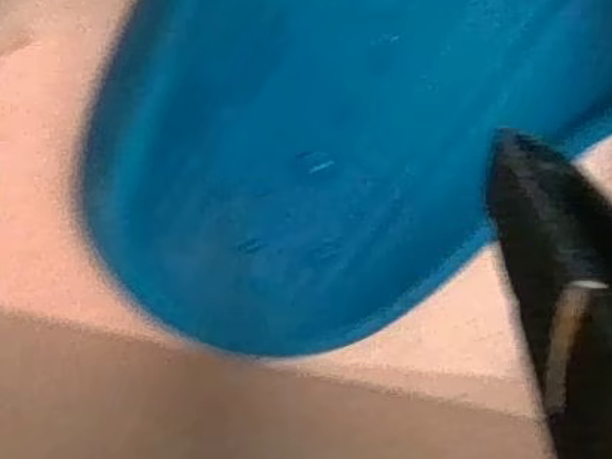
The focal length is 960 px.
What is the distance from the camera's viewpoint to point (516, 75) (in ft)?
0.686

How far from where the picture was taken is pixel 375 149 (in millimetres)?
218

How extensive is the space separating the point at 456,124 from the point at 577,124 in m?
0.025

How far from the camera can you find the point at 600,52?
0.677 feet

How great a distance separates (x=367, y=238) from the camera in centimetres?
23.0

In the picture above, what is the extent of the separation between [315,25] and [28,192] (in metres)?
0.088

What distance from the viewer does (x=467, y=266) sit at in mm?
244

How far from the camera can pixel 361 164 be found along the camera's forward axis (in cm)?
22.1

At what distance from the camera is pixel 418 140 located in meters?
0.217

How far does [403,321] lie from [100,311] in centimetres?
8.0

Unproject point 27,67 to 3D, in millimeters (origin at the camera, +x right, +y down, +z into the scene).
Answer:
(-67, -39, 221)

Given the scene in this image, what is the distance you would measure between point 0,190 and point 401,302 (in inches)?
4.09

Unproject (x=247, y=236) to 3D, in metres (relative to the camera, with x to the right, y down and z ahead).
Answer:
(-0.015, 0.002, 0.231)

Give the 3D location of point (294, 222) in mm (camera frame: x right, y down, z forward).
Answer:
(-3, -2, 229)

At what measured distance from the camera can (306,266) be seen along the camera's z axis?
0.235 meters

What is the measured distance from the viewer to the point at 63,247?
247mm
